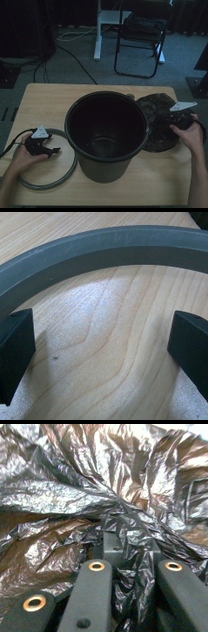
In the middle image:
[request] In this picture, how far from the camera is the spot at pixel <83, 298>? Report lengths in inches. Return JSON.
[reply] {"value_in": 4.6}
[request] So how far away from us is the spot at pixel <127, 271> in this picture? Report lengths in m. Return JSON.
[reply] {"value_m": 0.130}
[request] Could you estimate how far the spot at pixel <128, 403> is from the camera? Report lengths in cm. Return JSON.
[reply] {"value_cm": 9.2}
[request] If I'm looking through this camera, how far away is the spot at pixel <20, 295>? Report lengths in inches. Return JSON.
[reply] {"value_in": 4.1}
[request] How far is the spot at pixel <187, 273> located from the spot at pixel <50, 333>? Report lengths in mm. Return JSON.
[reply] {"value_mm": 99}
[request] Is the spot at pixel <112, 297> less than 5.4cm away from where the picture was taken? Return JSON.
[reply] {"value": false}
